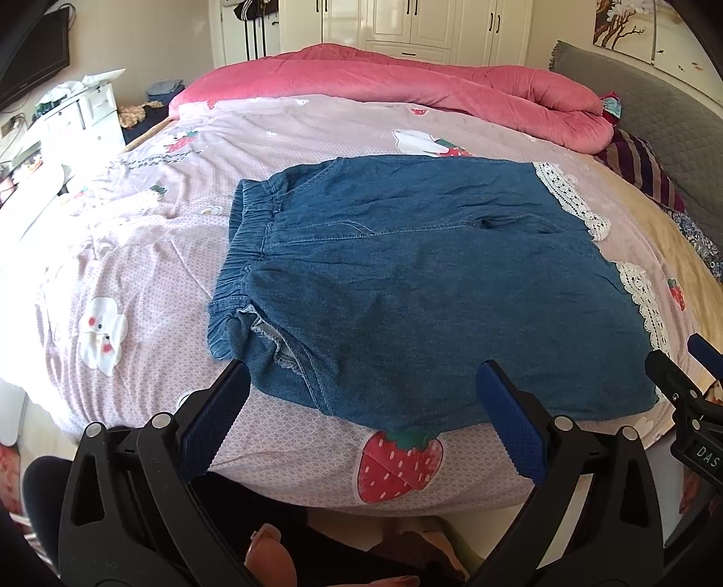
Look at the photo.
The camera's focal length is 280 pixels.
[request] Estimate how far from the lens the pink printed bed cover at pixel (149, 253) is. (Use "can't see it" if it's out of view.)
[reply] About 251 millimetres
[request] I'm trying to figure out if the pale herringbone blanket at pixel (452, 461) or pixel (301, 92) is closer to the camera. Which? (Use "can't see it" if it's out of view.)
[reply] can't see it
